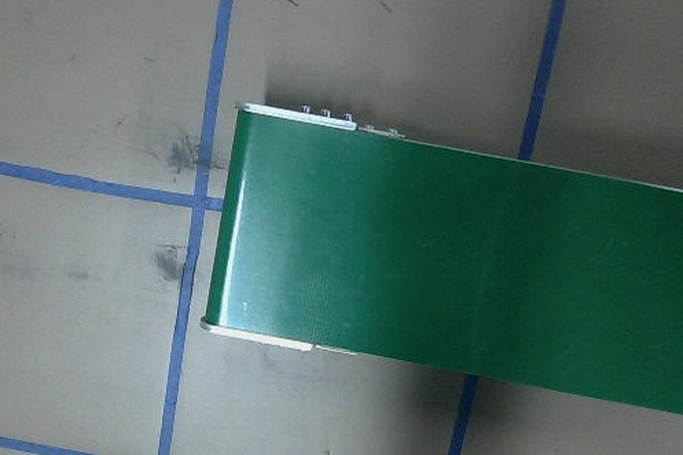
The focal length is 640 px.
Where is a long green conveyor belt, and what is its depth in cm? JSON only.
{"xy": [507, 270], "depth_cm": 42.3}
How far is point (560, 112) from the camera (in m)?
0.47
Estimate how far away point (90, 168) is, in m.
0.50
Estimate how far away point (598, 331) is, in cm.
42.5
